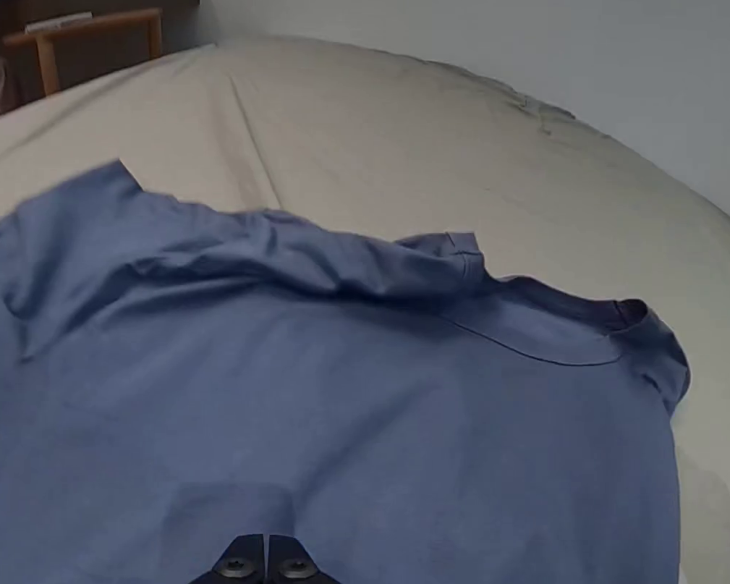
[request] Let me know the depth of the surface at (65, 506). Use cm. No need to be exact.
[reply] approximately 11 centimetres
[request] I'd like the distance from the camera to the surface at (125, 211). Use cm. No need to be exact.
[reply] approximately 26 centimetres
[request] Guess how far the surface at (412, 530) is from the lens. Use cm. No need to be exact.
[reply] approximately 14 centimetres
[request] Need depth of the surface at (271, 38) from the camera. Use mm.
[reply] approximately 1096 millimetres
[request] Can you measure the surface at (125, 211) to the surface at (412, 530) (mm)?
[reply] approximately 269 millimetres
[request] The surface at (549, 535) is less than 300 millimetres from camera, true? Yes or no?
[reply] yes
